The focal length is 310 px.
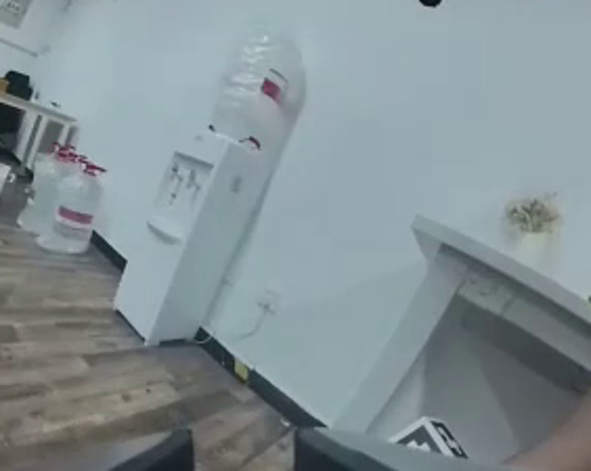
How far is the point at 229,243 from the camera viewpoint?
4.127 ft

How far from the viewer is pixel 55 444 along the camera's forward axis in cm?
48.8

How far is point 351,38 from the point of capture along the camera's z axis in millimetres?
1266

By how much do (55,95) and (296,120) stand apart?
10.093 feet

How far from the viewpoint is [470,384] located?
33.42 inches

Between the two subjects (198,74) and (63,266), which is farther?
(198,74)

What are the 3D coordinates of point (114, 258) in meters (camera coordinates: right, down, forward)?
(-1.087, 0.120, 1.702)

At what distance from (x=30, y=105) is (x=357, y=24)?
237.8 centimetres

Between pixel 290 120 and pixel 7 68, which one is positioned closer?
pixel 290 120

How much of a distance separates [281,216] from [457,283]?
88.8 cm

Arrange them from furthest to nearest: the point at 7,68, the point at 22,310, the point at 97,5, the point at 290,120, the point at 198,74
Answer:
the point at 7,68 > the point at 97,5 > the point at 198,74 > the point at 290,120 > the point at 22,310

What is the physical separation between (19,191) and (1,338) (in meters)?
2.217

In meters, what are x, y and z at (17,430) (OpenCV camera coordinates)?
(-0.617, 0.431, 0.458)

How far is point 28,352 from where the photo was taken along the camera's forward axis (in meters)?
0.696

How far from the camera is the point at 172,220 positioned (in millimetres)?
1124

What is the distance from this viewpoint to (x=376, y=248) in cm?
108.0

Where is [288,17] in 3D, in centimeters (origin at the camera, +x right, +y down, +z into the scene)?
(-0.6, -107.6, 143.4)

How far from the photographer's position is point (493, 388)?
82.0cm

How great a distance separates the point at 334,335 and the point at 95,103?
2508 mm

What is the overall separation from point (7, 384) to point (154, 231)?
744mm

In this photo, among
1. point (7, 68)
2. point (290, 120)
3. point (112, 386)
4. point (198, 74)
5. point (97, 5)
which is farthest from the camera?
point (7, 68)

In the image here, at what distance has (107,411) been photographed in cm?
67.6

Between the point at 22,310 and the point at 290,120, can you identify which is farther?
the point at 290,120
